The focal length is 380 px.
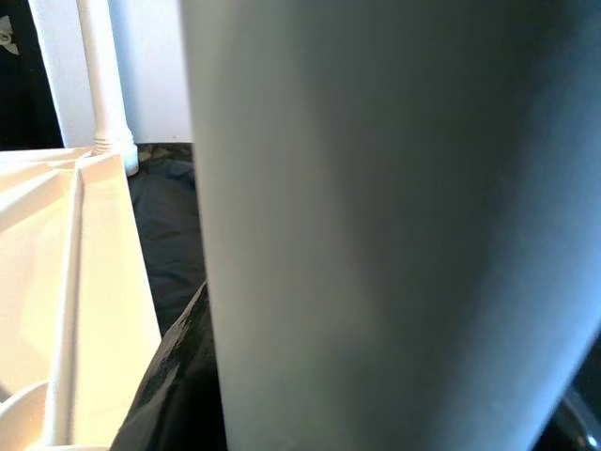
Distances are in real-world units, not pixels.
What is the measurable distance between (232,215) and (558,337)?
0.136 ft

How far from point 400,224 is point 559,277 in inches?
0.73

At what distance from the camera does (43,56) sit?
57.1 centimetres

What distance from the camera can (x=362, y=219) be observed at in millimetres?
41

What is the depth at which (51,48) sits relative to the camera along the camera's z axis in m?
0.57

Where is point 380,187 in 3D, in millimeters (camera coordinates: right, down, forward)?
(8, -4, 39)

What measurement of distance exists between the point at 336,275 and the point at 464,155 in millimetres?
18

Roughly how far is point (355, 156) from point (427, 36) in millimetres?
12

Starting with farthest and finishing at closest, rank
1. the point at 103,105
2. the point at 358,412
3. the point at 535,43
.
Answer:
the point at 103,105 → the point at 358,412 → the point at 535,43

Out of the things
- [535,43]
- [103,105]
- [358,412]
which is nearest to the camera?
[535,43]

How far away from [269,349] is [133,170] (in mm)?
554

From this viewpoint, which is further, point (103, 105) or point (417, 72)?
point (103, 105)

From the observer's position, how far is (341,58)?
3.5 cm

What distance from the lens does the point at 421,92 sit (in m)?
0.04

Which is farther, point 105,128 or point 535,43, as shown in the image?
point 105,128

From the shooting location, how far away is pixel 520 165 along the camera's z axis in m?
0.04

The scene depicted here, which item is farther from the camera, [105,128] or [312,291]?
[105,128]

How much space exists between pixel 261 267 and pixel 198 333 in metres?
0.03

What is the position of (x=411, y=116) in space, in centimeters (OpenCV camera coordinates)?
(1.1, -1.0, 3.6)

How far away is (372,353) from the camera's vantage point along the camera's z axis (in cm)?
4.6

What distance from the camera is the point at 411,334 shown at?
4.3cm

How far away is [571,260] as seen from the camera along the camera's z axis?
0.04 meters

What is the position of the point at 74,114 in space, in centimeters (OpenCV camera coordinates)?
(-35.4, -17.2, 59.7)
